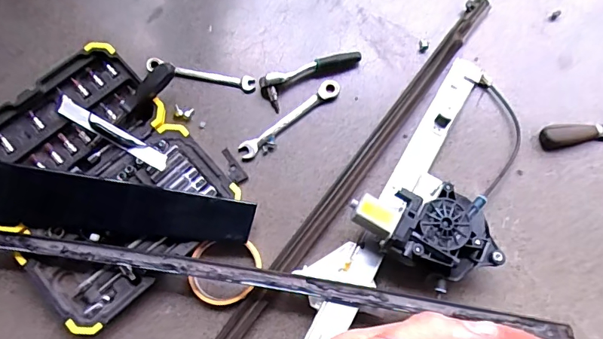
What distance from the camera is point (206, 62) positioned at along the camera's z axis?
2.125ft

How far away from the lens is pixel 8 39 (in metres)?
0.627

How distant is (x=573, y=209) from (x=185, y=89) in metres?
0.568

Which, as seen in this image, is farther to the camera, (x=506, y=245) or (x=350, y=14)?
(x=350, y=14)

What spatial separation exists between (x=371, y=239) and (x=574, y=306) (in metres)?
0.283

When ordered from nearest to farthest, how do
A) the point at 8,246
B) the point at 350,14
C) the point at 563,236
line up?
the point at 8,246, the point at 563,236, the point at 350,14

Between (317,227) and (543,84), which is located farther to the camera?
(543,84)

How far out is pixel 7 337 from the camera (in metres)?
0.550

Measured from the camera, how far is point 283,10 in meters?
0.671

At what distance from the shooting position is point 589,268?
1.966 ft

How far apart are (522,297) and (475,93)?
289 mm

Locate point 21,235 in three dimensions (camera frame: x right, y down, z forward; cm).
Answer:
(-34.5, 8.1, 55.0)

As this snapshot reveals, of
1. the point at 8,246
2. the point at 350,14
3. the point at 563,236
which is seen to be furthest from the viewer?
the point at 350,14

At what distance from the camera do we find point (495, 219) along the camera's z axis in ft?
2.008

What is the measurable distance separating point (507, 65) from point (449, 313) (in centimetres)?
37.2

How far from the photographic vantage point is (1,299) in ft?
1.843

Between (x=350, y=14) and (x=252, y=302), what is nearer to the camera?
(x=252, y=302)

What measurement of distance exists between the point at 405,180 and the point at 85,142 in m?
0.430

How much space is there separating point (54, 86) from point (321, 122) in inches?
14.50

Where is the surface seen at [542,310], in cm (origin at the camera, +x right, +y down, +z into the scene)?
(31.3, 18.4, 58.1)

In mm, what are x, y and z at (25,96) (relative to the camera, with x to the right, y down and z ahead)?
(-370, -97, 598)

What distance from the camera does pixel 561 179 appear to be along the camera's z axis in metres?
0.626

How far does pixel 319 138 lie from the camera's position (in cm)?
63.2
